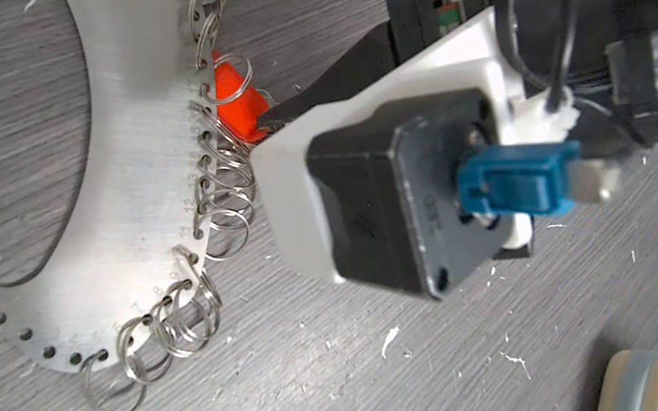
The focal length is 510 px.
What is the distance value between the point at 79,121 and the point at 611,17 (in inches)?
7.07

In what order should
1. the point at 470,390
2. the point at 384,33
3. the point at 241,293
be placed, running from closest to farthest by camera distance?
the point at 384,33, the point at 241,293, the point at 470,390

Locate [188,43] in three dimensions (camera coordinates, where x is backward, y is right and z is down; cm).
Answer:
(-21.0, -6.0, -6.4)

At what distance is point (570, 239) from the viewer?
0.360 m

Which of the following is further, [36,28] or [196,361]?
[196,361]

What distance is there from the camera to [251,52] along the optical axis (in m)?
0.230

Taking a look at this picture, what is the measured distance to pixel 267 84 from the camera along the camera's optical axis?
0.234m

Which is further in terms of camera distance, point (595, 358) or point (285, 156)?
point (595, 358)

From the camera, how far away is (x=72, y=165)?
0.603ft

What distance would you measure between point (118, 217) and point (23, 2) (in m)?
0.081

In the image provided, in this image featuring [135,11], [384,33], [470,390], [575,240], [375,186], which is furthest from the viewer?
[575,240]

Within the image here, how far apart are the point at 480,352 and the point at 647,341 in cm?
18.5

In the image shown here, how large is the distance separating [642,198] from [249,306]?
345mm

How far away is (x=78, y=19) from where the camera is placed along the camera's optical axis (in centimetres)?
18.6

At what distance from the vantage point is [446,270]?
0.363 ft

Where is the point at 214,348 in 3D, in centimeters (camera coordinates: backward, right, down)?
(-21.1, -4.8, 5.5)

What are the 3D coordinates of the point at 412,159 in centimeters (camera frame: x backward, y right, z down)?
(-10.1, 1.6, -0.9)

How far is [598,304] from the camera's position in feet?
1.220

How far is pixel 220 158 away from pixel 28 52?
0.267ft

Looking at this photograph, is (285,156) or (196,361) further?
(196,361)

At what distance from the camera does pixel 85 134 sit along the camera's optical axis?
0.615 feet

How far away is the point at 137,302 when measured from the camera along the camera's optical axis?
0.191 m

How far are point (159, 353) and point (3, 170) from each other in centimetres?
8.5
